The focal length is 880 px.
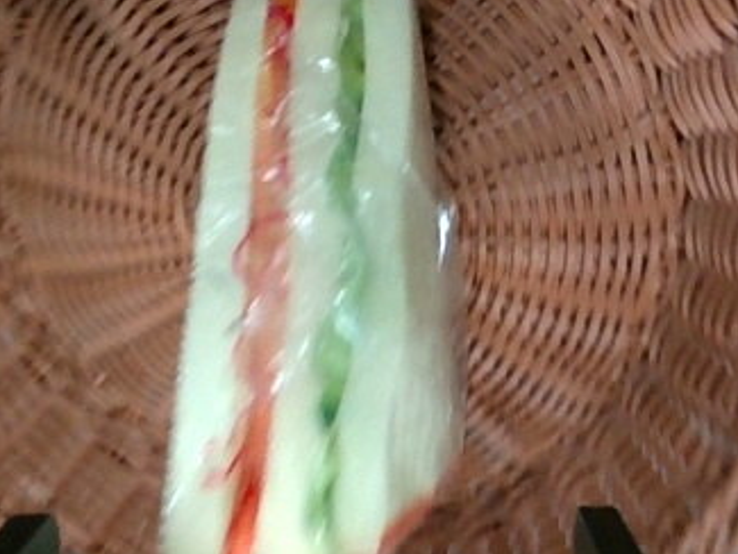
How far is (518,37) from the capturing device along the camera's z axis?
0.761 ft

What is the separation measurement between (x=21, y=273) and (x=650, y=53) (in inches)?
8.46

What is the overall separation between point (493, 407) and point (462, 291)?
0.042 metres

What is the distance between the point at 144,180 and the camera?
0.911ft

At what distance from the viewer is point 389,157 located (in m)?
0.193

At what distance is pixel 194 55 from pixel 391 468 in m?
0.144

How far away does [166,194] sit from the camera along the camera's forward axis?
277 millimetres

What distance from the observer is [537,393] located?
0.891 feet

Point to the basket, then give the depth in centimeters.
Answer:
[659,107], 23.0 centimeters

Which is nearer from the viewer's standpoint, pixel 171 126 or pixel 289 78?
pixel 289 78

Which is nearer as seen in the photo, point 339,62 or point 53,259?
point 339,62

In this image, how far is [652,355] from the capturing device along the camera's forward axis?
0.844 feet

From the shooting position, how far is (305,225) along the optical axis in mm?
185

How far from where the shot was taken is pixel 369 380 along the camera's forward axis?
0.173 meters

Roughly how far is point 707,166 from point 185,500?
0.494 feet

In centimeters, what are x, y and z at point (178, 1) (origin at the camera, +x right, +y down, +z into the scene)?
(-5.4, -7.9, 25.3)

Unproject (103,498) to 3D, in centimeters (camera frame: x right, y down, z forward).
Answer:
(-8.8, 7.4, 30.7)

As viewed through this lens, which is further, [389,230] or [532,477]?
[532,477]
